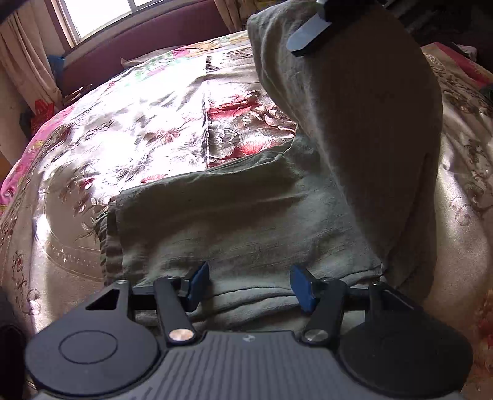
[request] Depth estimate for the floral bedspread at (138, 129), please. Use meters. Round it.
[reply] about 0.39 m
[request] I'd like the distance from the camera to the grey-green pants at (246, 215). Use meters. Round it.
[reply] about 0.18 m
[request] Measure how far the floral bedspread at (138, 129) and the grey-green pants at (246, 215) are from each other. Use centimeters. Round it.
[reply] about 34 cm
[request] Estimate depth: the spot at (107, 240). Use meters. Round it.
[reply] about 0.17 m
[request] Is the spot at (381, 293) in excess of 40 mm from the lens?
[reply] yes
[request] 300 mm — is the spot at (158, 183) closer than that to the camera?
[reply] yes
